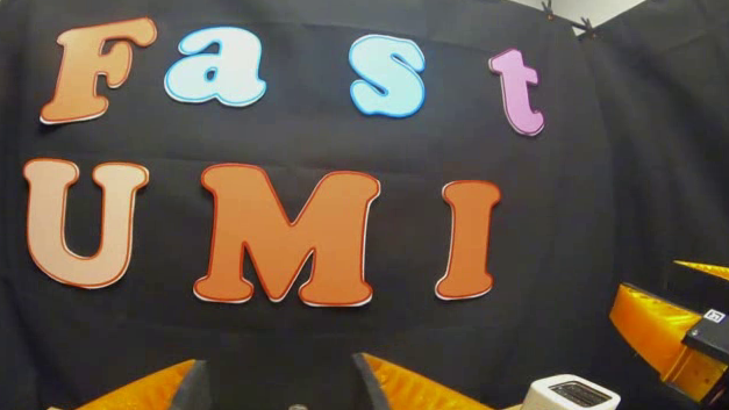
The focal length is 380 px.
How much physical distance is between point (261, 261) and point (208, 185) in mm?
194

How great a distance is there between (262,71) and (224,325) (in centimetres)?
59.8

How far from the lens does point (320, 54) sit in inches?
29.47

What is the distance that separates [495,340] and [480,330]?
4.3 centimetres

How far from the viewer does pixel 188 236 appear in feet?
2.105

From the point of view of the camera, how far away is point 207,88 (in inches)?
26.40

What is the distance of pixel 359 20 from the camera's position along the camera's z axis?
2.579 ft

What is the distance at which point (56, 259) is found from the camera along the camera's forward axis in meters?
0.558

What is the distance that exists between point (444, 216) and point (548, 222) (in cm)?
22.6

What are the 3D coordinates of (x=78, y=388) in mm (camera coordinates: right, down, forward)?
(-601, 506, 560)

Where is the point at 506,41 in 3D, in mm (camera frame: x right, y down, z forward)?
(398, -462, 840)

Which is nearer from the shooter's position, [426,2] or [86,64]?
[86,64]

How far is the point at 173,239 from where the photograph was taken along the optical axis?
634 millimetres

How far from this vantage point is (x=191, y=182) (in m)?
0.649

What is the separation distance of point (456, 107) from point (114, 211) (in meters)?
0.759

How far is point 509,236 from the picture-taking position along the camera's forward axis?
0.703m

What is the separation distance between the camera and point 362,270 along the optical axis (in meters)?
0.692

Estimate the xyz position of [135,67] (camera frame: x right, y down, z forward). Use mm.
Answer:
(-475, -334, 630)

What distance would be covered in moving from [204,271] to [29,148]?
1.691 feet
